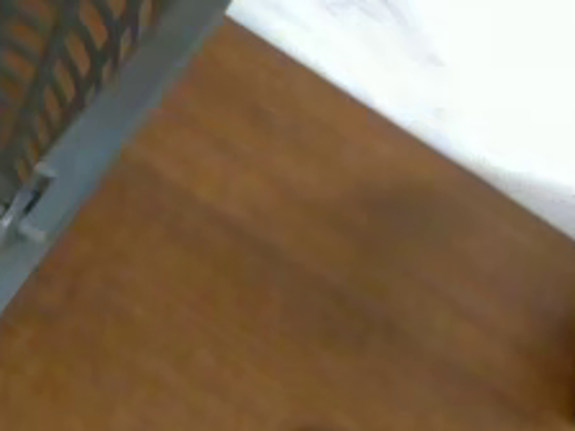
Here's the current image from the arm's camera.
The z-distance from the camera to the spot at pixel x=111, y=242 is 53.8 cm.
The direct distance between the spot at pixel x=517, y=165 and the spot at pixel x=365, y=383 works out to 21.2 cm.
The distance from the camera to the spot at pixel x=314, y=116 is 65.0 cm.
The spot at pixel x=517, y=165 appears at a camera distance of 66.8 cm.
In this photo, of the spot at pixel x=306, y=345 and the spot at pixel x=440, y=180, the one closer to the camera is the spot at pixel x=306, y=345.
Along the camera's viewing axis, the spot at pixel x=365, y=383 is 57.4 cm out.
